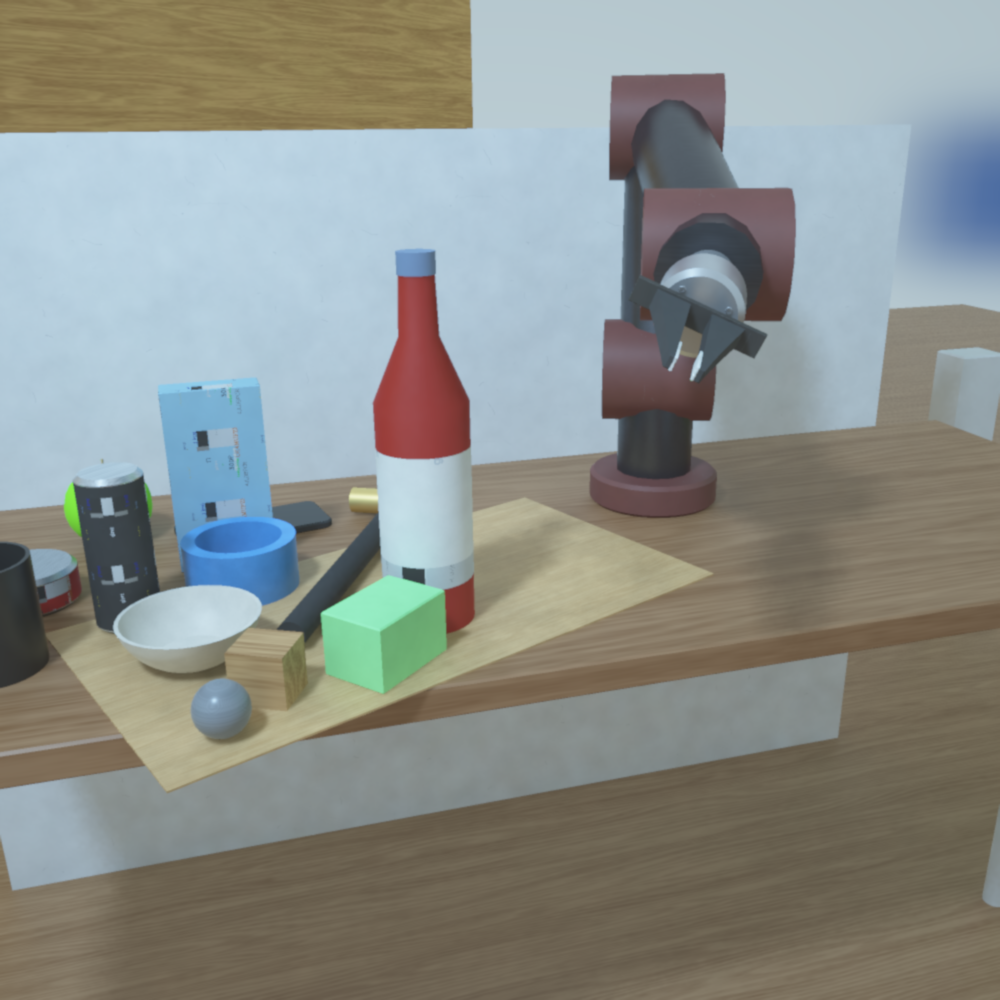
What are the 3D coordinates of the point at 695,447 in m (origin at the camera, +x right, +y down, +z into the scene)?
(0.255, -0.068, 1.295)

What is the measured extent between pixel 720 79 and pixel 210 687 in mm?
777

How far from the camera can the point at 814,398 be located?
4.964 ft

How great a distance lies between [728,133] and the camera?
4.399ft

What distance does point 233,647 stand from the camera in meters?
0.70

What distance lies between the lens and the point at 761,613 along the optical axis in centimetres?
84.0

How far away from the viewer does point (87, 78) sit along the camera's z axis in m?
3.81

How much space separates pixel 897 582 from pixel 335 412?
0.74 meters

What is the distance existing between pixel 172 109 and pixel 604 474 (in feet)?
12.31

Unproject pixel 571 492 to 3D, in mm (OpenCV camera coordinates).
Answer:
(82, -9, 1135)

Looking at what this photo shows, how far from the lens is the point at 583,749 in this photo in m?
1.61

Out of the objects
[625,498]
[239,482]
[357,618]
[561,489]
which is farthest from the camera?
[561,489]

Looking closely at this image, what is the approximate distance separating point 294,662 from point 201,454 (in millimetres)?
281

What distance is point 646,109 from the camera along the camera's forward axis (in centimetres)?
100.7

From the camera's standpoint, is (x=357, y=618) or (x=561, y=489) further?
(x=561, y=489)

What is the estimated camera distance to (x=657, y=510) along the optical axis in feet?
3.44

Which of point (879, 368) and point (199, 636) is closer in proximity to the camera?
point (199, 636)

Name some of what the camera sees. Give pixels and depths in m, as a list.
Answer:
- ball [221, 708]: 0.649 m
